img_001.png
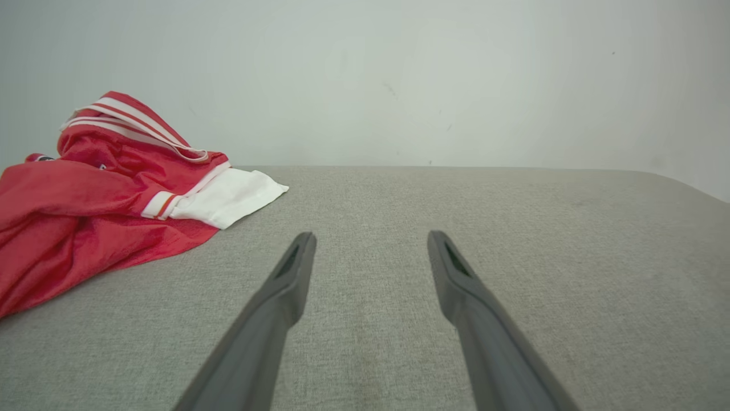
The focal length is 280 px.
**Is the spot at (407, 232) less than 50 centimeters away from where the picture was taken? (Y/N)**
Y

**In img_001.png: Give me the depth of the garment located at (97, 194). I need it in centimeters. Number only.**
20.3

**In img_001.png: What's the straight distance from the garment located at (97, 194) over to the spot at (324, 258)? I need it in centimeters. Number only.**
18.0

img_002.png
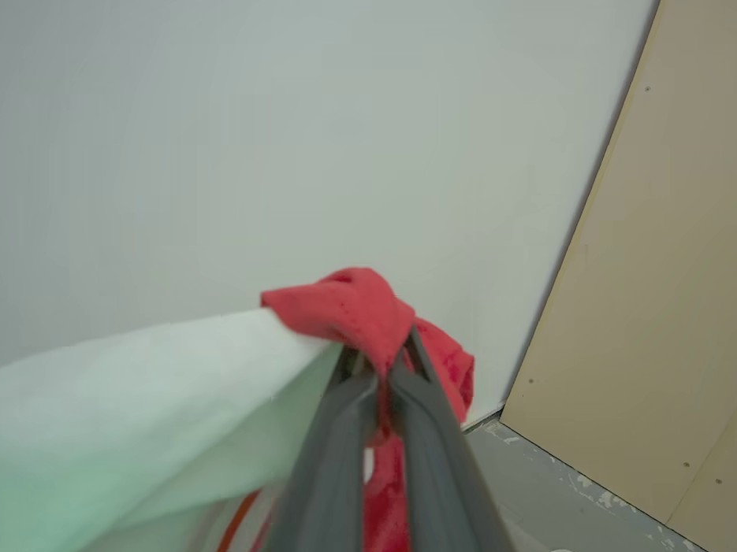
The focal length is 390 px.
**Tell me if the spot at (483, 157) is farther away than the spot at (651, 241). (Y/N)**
N

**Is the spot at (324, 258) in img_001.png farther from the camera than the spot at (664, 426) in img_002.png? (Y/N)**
N

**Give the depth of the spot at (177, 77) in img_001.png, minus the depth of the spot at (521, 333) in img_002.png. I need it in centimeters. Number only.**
-60.8

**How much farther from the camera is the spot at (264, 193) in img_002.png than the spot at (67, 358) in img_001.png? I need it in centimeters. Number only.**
29.7

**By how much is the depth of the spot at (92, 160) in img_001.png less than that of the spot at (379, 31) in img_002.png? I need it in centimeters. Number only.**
22.1

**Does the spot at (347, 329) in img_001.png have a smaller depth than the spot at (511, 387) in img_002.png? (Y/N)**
Y

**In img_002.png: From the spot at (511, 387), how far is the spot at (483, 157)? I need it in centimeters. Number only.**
86.0

